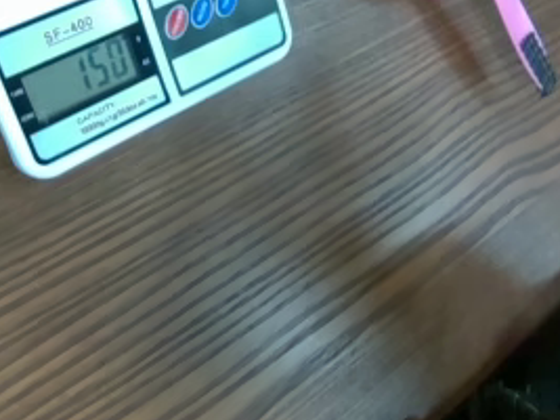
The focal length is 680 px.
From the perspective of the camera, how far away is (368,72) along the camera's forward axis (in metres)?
0.389

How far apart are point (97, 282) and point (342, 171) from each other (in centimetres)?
15.2

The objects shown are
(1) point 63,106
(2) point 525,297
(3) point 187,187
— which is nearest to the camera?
(1) point 63,106

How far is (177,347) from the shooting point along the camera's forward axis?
0.325 metres

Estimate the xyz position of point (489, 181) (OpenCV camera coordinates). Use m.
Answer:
(0.131, -0.019, 0.460)

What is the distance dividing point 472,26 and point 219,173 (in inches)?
8.19

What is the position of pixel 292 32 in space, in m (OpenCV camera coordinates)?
(0.006, -0.092, 0.354)

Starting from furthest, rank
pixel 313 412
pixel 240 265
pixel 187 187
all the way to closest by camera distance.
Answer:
pixel 313 412 → pixel 240 265 → pixel 187 187

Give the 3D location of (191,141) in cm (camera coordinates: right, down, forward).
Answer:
(-4.3, -3.2, 32.2)

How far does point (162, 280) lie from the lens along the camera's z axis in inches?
12.48

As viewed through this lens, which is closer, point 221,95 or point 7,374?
point 7,374

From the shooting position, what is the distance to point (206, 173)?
0.328m

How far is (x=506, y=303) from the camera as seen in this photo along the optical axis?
0.477 metres

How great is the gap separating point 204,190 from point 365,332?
0.135 m

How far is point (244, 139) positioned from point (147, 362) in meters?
0.117

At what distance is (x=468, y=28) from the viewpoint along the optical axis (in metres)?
0.439

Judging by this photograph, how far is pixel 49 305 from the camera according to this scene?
0.929ft

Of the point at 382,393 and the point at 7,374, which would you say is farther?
the point at 382,393

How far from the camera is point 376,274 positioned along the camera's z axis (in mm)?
403

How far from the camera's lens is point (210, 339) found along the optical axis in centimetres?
33.5

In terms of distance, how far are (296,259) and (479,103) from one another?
169 millimetres

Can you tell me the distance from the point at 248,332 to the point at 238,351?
1.1 cm

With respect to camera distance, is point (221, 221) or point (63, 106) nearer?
point (63, 106)
